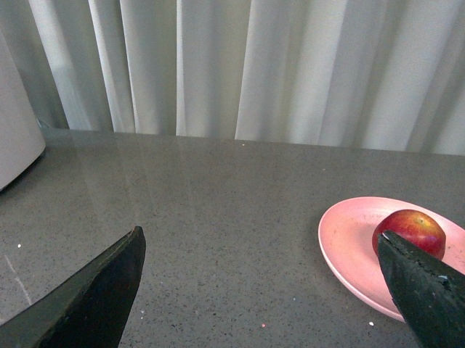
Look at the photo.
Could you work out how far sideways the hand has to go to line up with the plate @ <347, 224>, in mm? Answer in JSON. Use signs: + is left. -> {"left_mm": -176}
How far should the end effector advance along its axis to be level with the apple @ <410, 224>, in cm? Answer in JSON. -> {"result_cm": 20.7}
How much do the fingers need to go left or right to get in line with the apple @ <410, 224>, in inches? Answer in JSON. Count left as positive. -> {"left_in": -8.5}
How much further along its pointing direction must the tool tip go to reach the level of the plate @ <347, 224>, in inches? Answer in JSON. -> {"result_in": 11.3}
